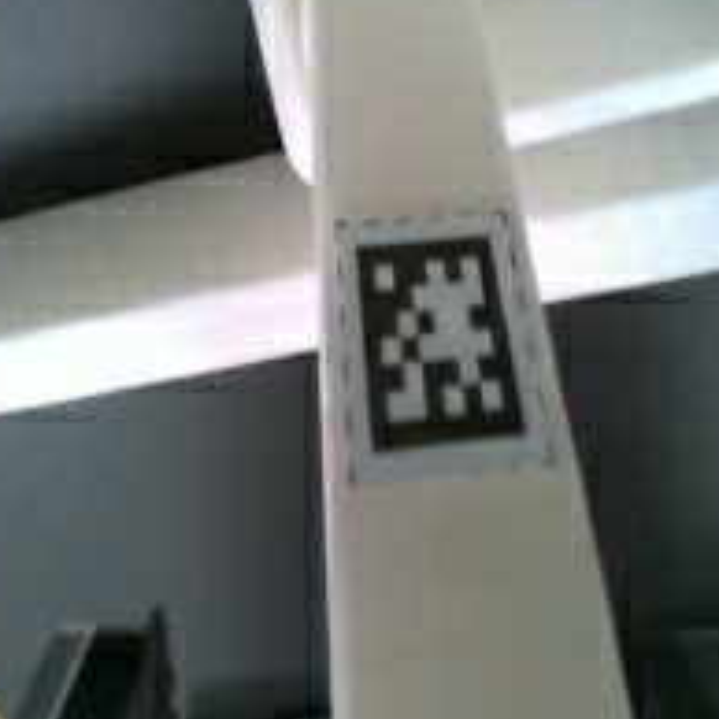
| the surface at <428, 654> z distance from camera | 6.3 cm. |
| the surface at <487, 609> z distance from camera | 6.4 cm. |
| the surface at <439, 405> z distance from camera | 7.4 cm. |
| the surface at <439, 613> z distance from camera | 6.4 cm. |
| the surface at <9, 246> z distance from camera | 18.9 cm. |
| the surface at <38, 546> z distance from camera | 30.5 cm. |
